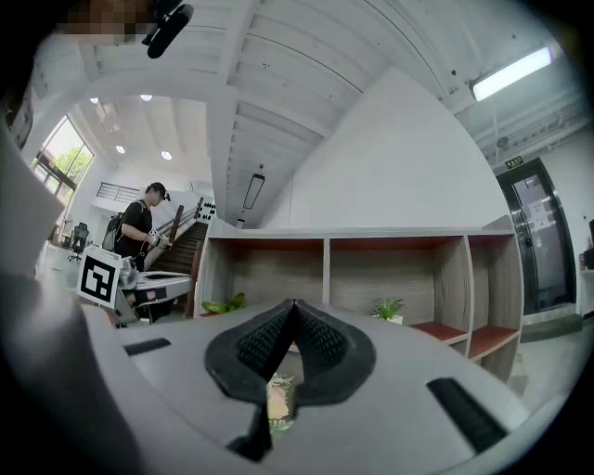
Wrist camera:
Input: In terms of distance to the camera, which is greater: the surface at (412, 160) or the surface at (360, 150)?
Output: The surface at (360, 150).
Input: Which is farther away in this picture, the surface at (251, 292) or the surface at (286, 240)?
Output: The surface at (251, 292).
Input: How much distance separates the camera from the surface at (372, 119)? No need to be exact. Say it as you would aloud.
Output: Thirty-four inches.
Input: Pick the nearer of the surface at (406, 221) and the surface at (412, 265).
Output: The surface at (412, 265).
